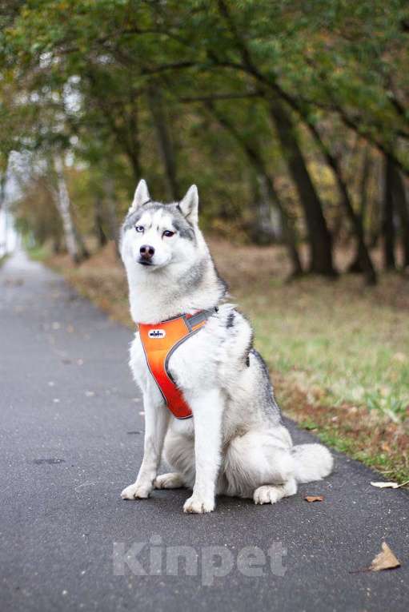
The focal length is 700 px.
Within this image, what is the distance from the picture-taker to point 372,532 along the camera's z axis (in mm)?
4262

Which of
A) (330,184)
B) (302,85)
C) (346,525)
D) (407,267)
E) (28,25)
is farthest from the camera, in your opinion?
(330,184)

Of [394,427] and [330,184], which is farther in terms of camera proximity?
[330,184]

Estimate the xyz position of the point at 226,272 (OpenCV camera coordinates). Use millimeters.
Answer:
(845, -1252, 26234)

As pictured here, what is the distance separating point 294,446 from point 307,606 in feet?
7.97

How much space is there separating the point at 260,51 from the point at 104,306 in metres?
7.58

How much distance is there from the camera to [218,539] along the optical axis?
405 cm

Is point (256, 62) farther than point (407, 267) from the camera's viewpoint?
No

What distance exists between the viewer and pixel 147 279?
4.67 metres

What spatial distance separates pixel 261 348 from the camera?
10711 mm

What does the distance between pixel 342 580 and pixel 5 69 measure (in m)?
10.2

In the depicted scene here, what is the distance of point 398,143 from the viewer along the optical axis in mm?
18031

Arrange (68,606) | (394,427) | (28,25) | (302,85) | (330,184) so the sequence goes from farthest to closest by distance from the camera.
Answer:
(330,184), (302,85), (28,25), (394,427), (68,606)

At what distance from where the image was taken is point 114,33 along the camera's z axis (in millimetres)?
13156

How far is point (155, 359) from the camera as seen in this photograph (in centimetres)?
450

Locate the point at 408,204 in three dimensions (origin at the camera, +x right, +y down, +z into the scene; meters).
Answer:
(7.59, -3.77, 25.89)

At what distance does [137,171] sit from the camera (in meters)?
23.5

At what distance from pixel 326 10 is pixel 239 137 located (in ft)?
32.3

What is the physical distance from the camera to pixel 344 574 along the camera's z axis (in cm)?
365

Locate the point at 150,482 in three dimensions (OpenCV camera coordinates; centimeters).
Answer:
(-37, 122, 477)

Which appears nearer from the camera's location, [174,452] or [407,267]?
[174,452]

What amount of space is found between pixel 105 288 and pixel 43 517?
18.6 m

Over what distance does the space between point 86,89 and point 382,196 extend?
10474 millimetres
